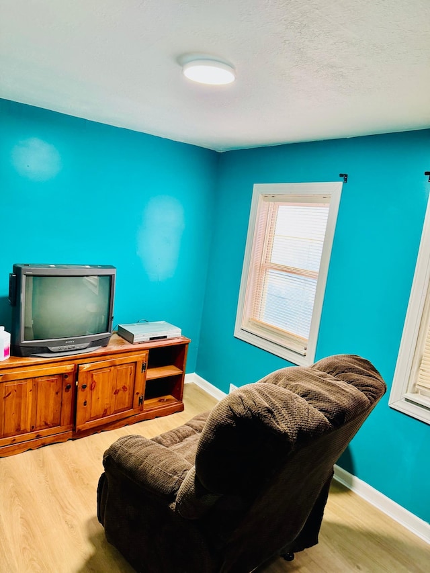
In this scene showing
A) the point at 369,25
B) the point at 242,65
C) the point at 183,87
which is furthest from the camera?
the point at 183,87

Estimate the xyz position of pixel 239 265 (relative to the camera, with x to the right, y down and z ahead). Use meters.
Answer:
(0.23, -0.20, 3.54)

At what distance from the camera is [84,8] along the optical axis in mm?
1307

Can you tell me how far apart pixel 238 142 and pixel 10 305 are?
2176 millimetres

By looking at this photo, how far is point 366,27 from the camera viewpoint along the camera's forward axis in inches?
48.0

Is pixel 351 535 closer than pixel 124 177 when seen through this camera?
Yes

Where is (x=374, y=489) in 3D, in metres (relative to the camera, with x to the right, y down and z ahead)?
(1.03, 1.31, 2.46)

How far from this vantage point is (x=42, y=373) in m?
2.52

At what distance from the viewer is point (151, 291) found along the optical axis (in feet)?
11.6

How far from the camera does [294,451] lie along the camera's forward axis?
1.18 metres

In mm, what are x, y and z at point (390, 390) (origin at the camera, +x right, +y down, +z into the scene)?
(1104, 654, 2389)

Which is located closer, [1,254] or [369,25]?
[369,25]

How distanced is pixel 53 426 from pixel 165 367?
1035 millimetres

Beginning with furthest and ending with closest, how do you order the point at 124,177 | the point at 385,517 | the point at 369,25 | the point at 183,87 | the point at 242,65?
the point at 124,177 > the point at 385,517 > the point at 183,87 > the point at 242,65 > the point at 369,25

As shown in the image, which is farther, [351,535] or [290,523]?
[351,535]

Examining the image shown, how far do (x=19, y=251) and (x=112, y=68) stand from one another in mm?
1577

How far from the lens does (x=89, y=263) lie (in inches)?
123

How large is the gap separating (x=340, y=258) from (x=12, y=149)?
2422 mm

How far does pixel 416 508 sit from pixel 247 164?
2834mm

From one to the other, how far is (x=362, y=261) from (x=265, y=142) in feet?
4.24

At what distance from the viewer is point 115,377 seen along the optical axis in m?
2.87

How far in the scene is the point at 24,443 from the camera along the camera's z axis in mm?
2551

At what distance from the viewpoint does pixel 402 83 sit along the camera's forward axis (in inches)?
63.7
